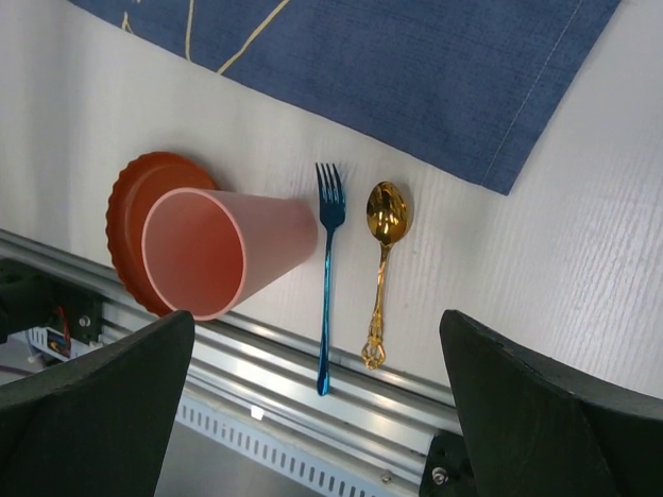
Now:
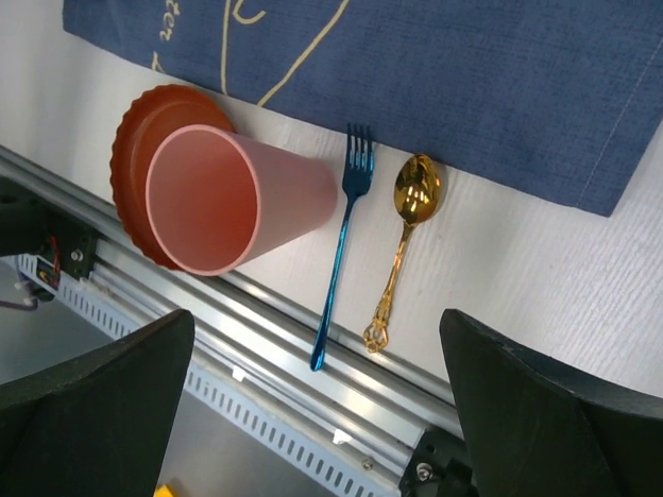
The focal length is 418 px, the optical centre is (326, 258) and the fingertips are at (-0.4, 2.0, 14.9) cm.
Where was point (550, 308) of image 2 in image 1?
[525, 301]
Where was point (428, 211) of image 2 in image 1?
[400, 231]
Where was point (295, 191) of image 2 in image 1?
[276, 232]
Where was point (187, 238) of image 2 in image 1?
[185, 288]
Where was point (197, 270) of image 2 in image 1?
[197, 316]
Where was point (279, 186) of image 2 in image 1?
[262, 230]
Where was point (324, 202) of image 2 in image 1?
[306, 237]
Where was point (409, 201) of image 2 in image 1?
[381, 224]
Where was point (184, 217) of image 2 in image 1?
[179, 270]
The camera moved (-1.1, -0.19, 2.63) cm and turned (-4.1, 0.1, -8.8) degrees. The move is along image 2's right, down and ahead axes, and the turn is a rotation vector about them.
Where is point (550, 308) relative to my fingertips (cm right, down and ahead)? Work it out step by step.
Same point in image 1: (525, 301)
Lens distortion: small
Corrected for the turn = (525, 301) rotated by (4.1, -0.1, 8.8) degrees = (516, 301)
Shift in x = 516 − 550 = -34 px
Pixels from centre = 516 − 326 = 190 px
Depth = (focal length × move right − pixels from centre × move ahead) ÷ shift = (418 × (-1.1) − 190 × 2.63) ÷ (-34) = (-459.8 − 499.7) ÷ (-34) = -959.5 ÷ (-34) = 28.2 cm
Right of the camera ≈ 15.3 cm
Down from the camera ≈ 3.4 cm
Offset = (right, down, depth) − fingertips = (15.3, 3.4, 28.2) − (-0.4, 2.0, 14.9) = (15.7, 1.4, 13.3) cm
Between the fingers? no
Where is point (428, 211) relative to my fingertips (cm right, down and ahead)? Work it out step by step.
Same point in image 1: (400, 231)
Lens distortion: small
Corrected for the turn = (400, 231) rotated by (4.1, -0.1, 8.8) degrees = (405, 213)
Shift in x = 405 − 428 = -23 px
Pixels from centre = 405 − 326 = 79 px
Depth = (focal length × move right − pixels from centre × move ahead) ÷ shift = (418 × (-1.1) − 79 × 2.63) ÷ (-23) = (-459.8 − 207.77) ÷ (-23) = -667.57 ÷ (-23) = 29.0 cm
Right of the camera = (x − centre x) × depth ÷ focal length = (428 − 326) × 29.0 ÷ 418 = 7.1 cm
Down from the camera = (y − centre y) × depth ÷ focal length = (211 − 258) × 29.0 ÷ 418 = -3.3 cm
Offset = (right, down, depth) − fingertips = (7.1, -3.3, 29.0) − (-0.4, 2.0, 14.9) = (7.5, -5.3, 14.1) cm
Between the fingers? no
